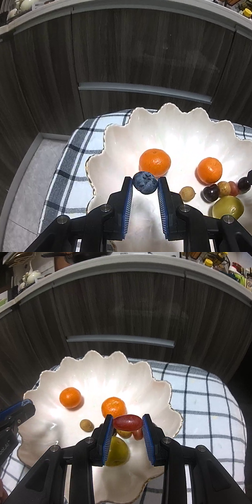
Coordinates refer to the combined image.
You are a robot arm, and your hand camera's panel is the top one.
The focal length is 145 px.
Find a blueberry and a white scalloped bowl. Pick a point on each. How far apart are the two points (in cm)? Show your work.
Blueberry: pixel (145, 182), depth ≈ 11.5 cm
White scalloped bowl: pixel (170, 130), depth ≈ 26.0 cm
Difference across the image ≈ 7.3 cm
Depth difference = 26.0 - 11.5 = 14.5 cm
Total distance = √(difference across the image² + depth difference²) = √(7.3² + 14.5²) = 16.2 cm
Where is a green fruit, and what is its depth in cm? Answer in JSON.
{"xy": [228, 207], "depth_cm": 15.4}
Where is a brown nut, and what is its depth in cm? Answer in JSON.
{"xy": [186, 193], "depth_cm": 19.1}
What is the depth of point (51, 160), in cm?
75.7
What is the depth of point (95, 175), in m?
0.158
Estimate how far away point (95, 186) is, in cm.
15.0
